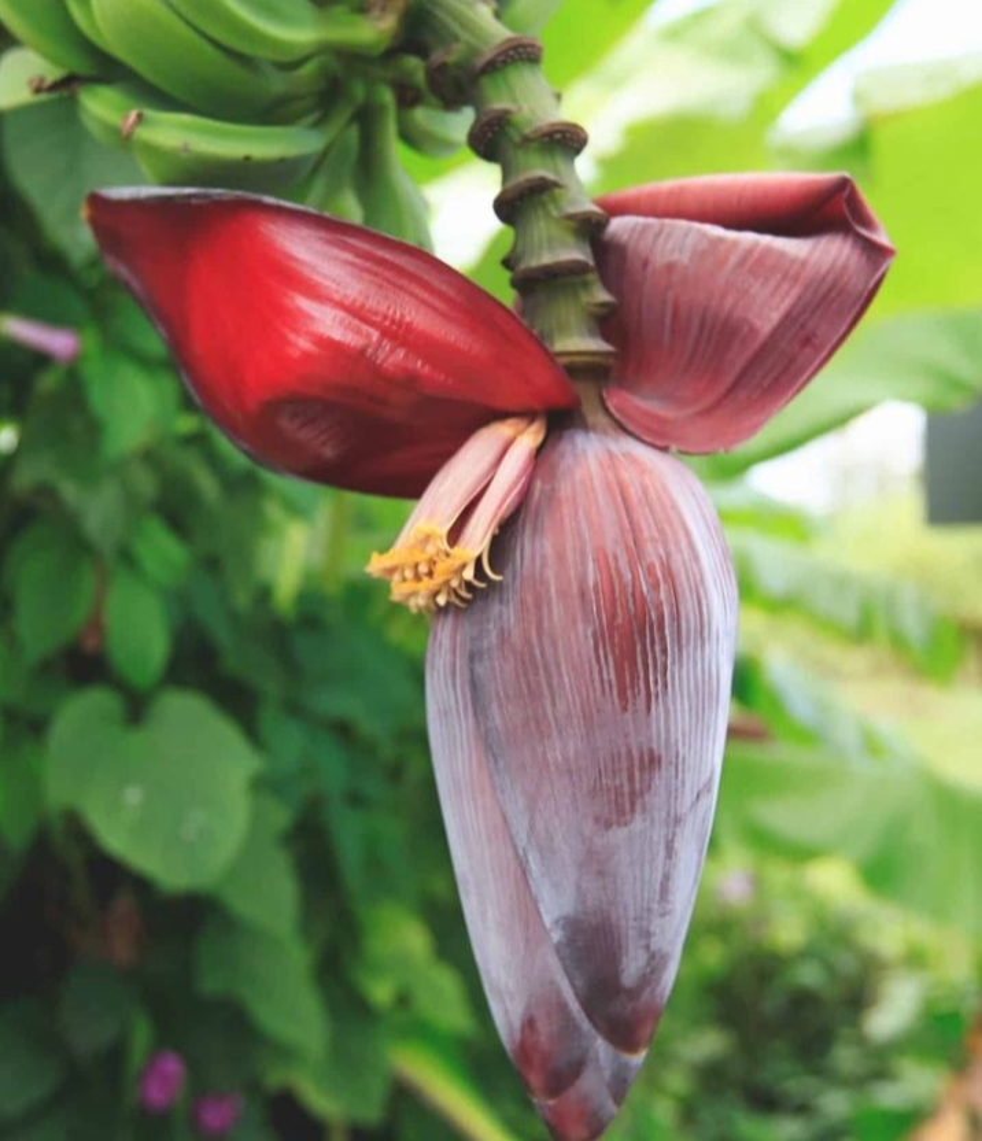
How wide is the green banana at <202, 144> from the gripper's point of view?
a) 3 inches
b) 1 inch
c) 4 inches
d) 2 inches
Answer: b)
Not the length, the width: how wide is the outer bract at <322, 335>?
a) 3 inches
b) 2 inches
c) 1 inch
Answer: a)
So how long's the small banana floret at <461, 517>?
a) 3 inches
b) 5 inches
c) 2 inches
Answer: a)
What's the physical length of the outer bract at <322, 335>?
a) 13 inches
b) 7 inches
Answer: b)
